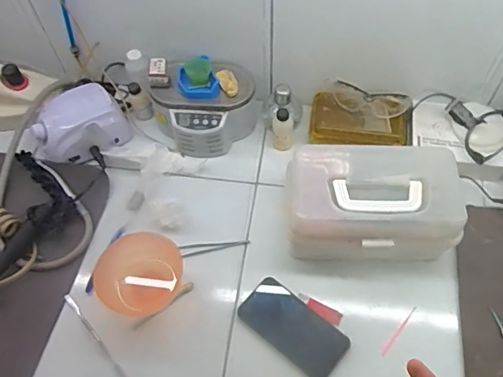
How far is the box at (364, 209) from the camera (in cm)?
74.6
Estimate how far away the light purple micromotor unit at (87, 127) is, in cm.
82.9
